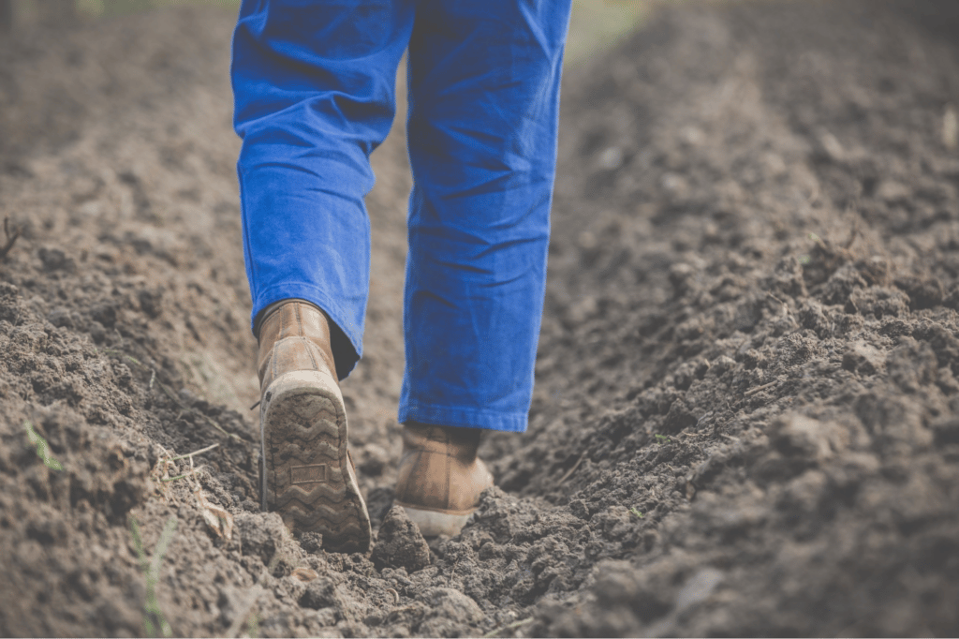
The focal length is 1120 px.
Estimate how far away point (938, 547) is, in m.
0.929
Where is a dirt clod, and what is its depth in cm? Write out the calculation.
Location: (400, 543)
Endpoints: (390, 509), (410, 572)
Size in pixels = sqrt((410 - 390)^2 + (572 - 509)^2) = 66 px
Actual size ≈ 7.8 cm
Depth = focal length * actual size / size in pixels = 1120 * 7.8 / 66 = 132.4 cm
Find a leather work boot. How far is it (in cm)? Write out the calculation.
Location: (307, 431)
Endpoints: (282, 303), (330, 550)
Size in pixels = sqrt((330 - 282)^2 + (550 - 303)^2) = 252 px
Actual size ≈ 27.5 cm
Depth = focal length * actual size / size in pixels = 1120 * 27.5 / 252 = 122.2 cm
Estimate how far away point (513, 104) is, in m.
1.333
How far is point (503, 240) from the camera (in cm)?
137.1
